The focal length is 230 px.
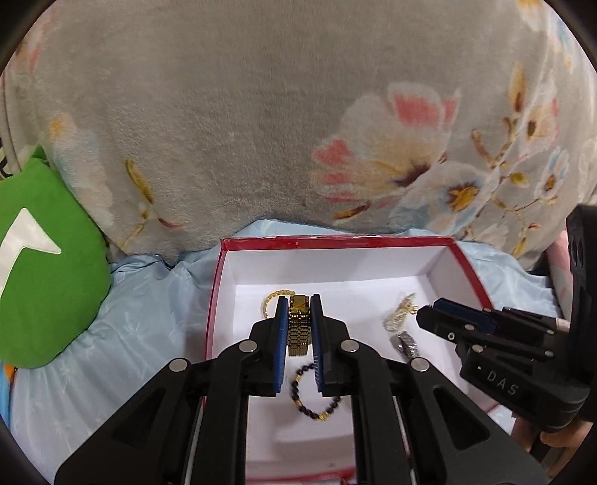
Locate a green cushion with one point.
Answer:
[41,283]

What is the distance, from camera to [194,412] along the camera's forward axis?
5.6cm

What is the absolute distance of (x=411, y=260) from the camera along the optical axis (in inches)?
12.37

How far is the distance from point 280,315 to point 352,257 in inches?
8.23

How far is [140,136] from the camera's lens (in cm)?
18.7

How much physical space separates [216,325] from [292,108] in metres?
0.23

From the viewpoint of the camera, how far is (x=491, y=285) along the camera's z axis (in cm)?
32.7

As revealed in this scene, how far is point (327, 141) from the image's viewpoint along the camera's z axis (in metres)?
0.23

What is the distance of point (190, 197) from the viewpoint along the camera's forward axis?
0.26 m

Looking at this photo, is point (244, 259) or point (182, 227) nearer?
point (244, 259)

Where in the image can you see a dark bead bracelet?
(317, 403)

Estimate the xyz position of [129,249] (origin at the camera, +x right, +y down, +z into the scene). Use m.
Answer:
(-0.281, 0.012, 0.308)

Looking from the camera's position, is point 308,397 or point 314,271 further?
point 314,271

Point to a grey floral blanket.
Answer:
(261,111)

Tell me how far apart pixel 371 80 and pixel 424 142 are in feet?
0.35

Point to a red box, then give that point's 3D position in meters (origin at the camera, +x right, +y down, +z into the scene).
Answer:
(218,291), at (-0.081, 0.050, 0.220)

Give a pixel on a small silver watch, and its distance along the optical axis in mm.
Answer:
(406,343), 251 mm

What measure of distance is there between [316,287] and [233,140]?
0.721 ft

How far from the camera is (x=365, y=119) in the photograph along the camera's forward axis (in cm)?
21.2

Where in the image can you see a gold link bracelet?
(299, 328)

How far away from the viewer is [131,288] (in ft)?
0.92

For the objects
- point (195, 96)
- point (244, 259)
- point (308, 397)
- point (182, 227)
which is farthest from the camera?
point (182, 227)

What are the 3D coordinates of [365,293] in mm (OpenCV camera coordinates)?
(98, 74, 319)
